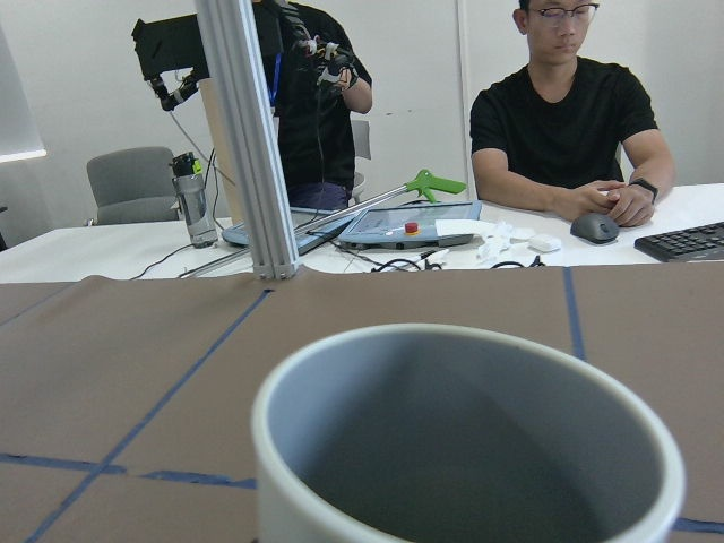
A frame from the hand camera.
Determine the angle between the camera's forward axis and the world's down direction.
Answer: around 68°
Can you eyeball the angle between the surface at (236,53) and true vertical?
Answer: around 1°
